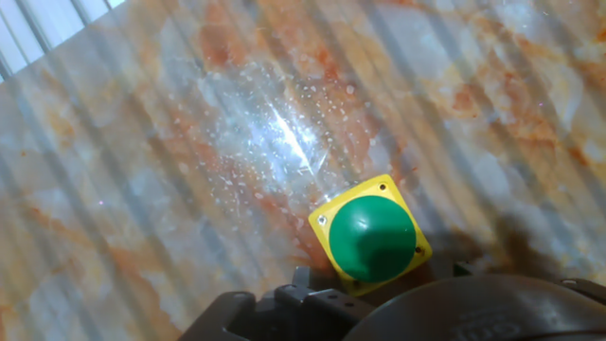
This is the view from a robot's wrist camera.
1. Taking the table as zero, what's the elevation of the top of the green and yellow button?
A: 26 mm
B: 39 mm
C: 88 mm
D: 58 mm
C
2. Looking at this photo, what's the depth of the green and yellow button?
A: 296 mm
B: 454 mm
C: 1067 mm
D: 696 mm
A
